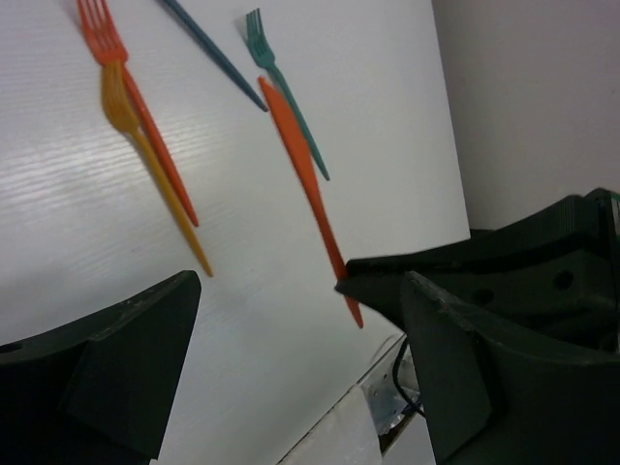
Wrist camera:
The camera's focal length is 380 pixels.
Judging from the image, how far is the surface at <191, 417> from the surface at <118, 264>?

0.147 m.

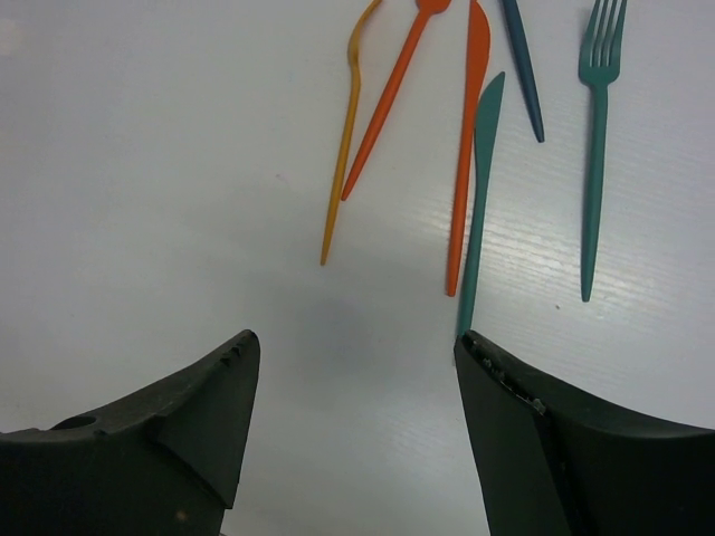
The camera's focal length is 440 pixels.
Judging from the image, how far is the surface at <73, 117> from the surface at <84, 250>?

0.099 m.

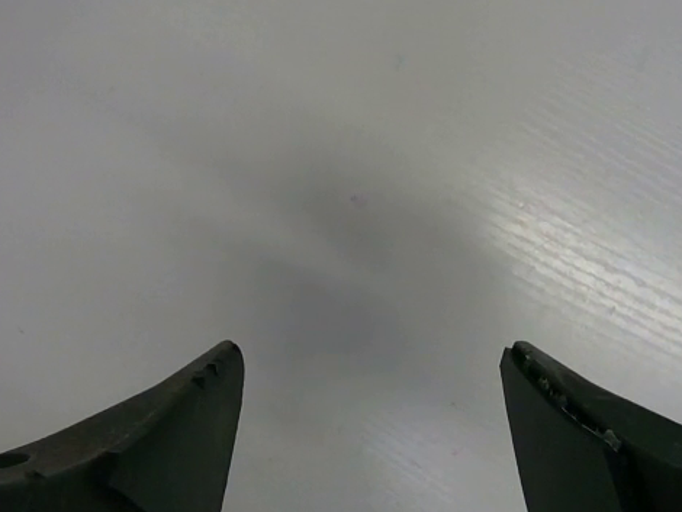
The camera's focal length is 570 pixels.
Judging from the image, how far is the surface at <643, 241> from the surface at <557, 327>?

0.054 m.

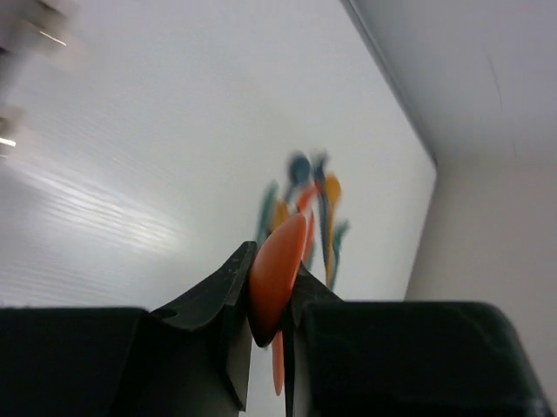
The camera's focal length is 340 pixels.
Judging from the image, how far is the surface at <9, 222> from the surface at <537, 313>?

0.851 m.

